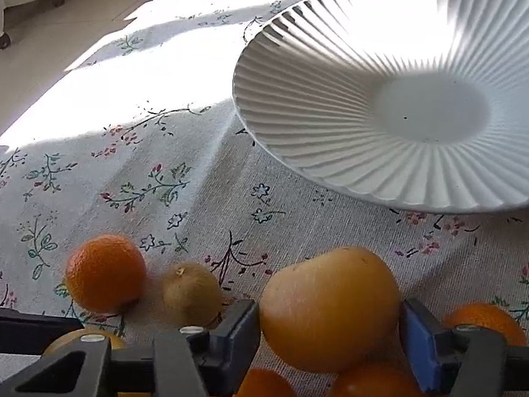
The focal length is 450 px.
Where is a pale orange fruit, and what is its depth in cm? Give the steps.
Pixel: (332, 309)
Edge pixels: (311, 259), (352, 368)
Size in the image = √((352 - 311)² + (368 - 259)²) = 116 px
Actual size ≈ 3.8 cm
Depth = focal length · actual size / size in the image = 450 · 3.8 / 116 = 14.7 cm
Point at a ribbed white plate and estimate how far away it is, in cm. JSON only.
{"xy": [429, 96], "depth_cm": 25.5}
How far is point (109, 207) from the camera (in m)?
0.225
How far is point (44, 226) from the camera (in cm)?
22.1
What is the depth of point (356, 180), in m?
0.177
